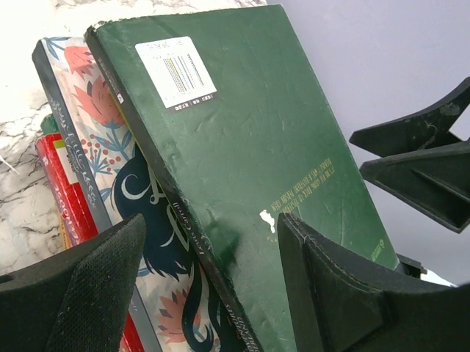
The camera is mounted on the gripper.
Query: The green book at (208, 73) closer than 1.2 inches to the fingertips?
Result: No.
